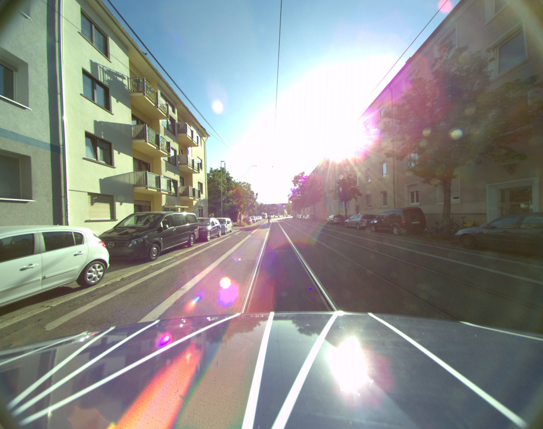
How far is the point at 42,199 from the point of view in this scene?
6669 mm

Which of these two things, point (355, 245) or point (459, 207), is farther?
point (459, 207)

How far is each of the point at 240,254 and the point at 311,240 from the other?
16.8 ft

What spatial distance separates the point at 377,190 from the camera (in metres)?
21.5

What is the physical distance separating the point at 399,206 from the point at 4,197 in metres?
23.5

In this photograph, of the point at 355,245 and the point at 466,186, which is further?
the point at 466,186

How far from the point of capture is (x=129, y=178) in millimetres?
10978

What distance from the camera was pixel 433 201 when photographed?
14.0m

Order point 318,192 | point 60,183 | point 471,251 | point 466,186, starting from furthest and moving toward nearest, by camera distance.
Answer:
point 318,192 → point 466,186 → point 471,251 → point 60,183

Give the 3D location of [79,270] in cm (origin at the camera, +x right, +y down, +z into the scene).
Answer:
(-430, 120, 424)

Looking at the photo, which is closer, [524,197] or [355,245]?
[355,245]

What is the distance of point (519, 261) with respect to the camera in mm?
6356

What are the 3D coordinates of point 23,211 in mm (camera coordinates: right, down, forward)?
(-8017, -150, 6146)

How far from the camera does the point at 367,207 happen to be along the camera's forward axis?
957 inches

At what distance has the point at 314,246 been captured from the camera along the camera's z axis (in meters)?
9.94

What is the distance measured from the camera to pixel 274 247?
1001 cm

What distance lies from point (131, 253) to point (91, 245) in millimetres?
1794

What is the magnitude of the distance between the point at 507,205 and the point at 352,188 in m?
13.6

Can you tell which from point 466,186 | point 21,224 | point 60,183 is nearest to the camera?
point 21,224

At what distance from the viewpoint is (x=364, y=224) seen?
17.2m

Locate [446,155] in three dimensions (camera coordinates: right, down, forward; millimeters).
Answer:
(8332, -2921, 9146)

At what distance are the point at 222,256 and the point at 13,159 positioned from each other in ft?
24.5

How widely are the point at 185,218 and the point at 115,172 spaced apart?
4.48m
